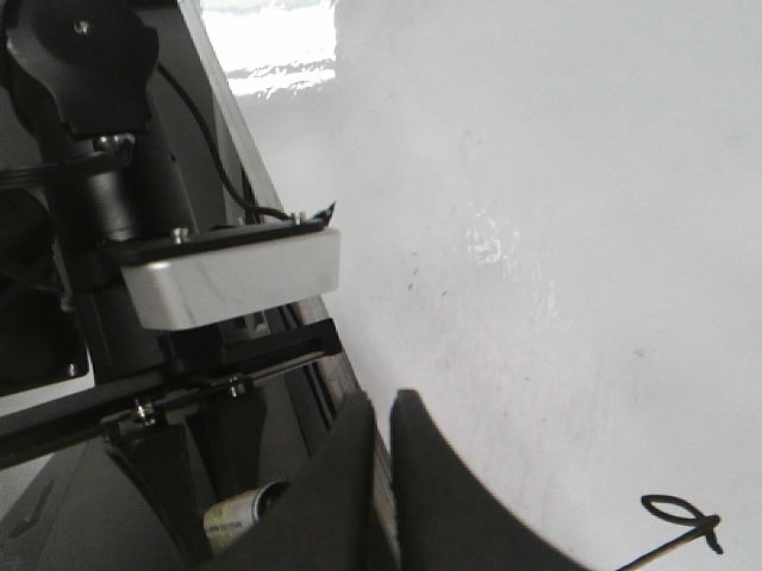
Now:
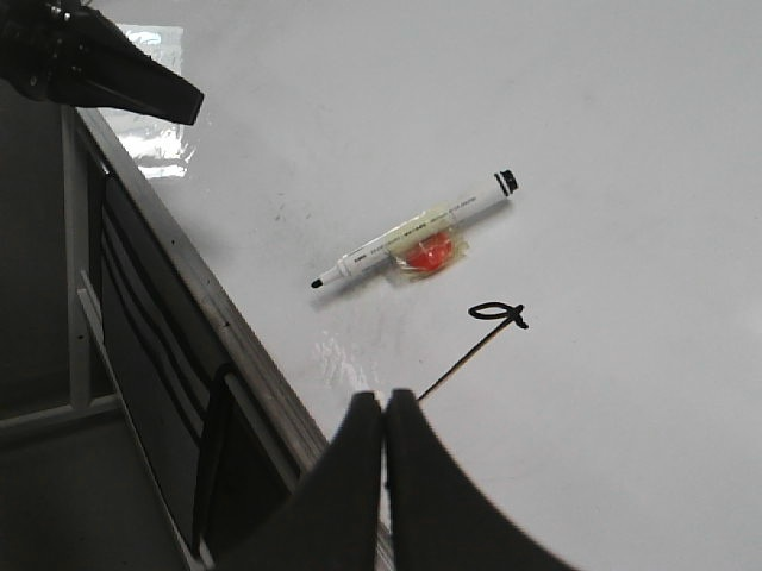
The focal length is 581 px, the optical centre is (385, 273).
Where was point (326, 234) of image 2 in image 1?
[465, 325]
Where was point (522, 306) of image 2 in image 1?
[717, 518]
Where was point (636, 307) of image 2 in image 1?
out of view
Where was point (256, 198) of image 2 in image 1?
[388, 252]
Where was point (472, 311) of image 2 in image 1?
[645, 500]
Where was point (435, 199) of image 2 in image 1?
[606, 310]
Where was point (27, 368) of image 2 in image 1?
hidden
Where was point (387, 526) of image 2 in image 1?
on the gripper
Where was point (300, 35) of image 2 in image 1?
[448, 19]
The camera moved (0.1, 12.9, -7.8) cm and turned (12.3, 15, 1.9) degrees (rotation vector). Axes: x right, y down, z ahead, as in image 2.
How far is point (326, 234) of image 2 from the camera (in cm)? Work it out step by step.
Match in image 1: (465, 325)
Lens distortion: small
With the camera's turn undone = (465, 325) rotated by (-12.3, -15, -1.9) degrees = (316, 455)
Parallax in y = 455 − 234 = 221 px
Pixels from centre = 455 − 273 = 182 px
Depth = (focal length × move down − pixels from centre × move ahead) ÷ parallax = (581 × 12.9 − 182 × (-7.8)) ÷ 221 = (7494.9 − (-1419.6)) ÷ 221 = 8914.5 ÷ 221 = 40.3 cm
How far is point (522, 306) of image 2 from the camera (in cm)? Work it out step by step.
Match in image 1: (717, 518)
Lens distortion: small
With the camera's turn undone = (717, 518) rotated by (-12.3, -15, -1.9) degrees = (572, 634)
Parallax in y = 634 − 306 = 328 px
Pixels from centre = 634 − 273 = 361 px
Depth = (focal length × move down − pixels from centre × move ahead) ÷ parallax = (581 × 12.9 − 361 × (-7.8)) ÷ 328 = (7494.9 − (-2815.8)) ÷ 328 = 10310.7 ÷ 328 = 31.4 cm
